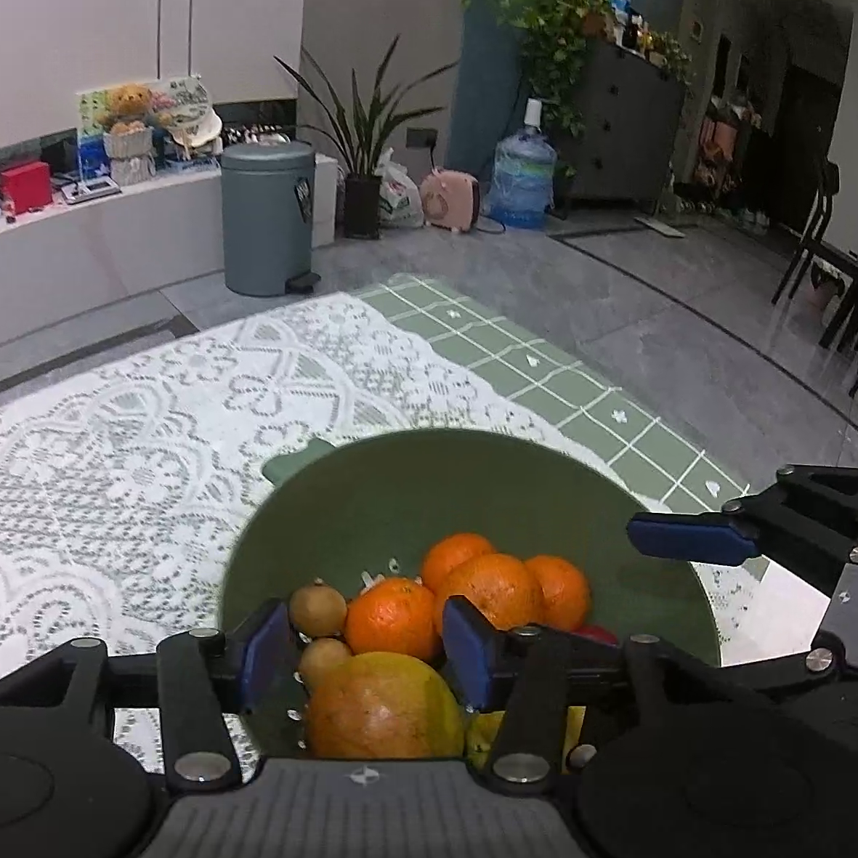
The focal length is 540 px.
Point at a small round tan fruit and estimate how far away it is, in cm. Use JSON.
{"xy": [318, 609], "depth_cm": 23.4}
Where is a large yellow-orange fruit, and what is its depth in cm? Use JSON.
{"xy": [383, 705], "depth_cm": 18.5}
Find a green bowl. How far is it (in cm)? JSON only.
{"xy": [359, 508], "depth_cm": 26.2}
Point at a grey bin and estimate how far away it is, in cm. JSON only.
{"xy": [266, 183], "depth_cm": 119.3}
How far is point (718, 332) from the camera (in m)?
1.612
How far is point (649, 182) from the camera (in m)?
2.592
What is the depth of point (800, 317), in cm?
199.1
